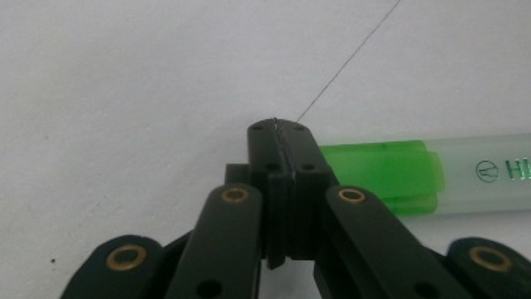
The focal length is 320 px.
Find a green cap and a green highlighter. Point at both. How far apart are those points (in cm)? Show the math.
Green cap: at (393, 168), depth: about 9.9 cm
Green highlighter: at (485, 174), depth: about 9.8 cm
Difference in the image plane: about 2.8 cm
Depth difference = 9.9 - 9.8 = 0.1 cm
Total distance = sqrt(difference in the image plane^2 + depth difference^2) = sqrt(2.8^2 + 0.1^2) = 2.8 cm
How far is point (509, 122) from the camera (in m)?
0.116
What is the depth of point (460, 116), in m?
0.117
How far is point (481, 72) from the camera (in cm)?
12.1
